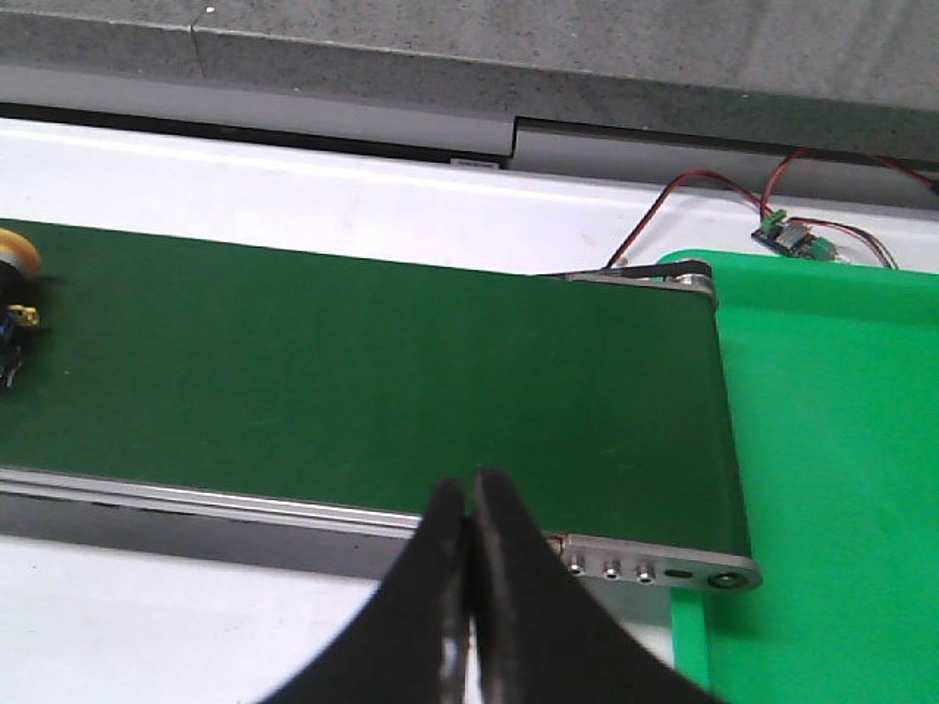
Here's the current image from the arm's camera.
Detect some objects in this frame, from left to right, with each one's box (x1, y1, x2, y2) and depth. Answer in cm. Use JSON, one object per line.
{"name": "dark green board", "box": [0, 223, 748, 554], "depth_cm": 34.0}
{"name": "bright green tray", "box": [669, 252, 939, 704], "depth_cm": 43.7}

